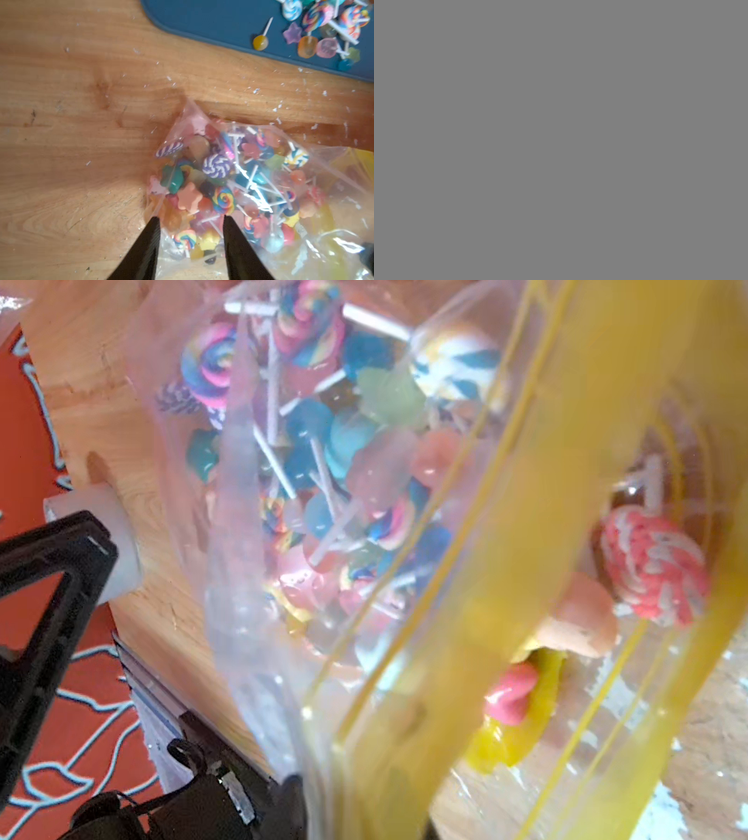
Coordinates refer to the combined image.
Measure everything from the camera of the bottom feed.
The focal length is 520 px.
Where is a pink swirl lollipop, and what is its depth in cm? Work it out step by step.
Pixel: (653, 563)
Endpoints: (621, 599), (682, 532)
Size in the image = sqrt((682 - 621)**2 + (599 - 532)**2) = 91 px
Actual size ~ 1.7 cm
Depth = focal length * actual size / size in the image = 520 * 1.7 / 91 = 9.7 cm
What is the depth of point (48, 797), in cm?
61.1
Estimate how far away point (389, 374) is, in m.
0.134
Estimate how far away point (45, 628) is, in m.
0.184
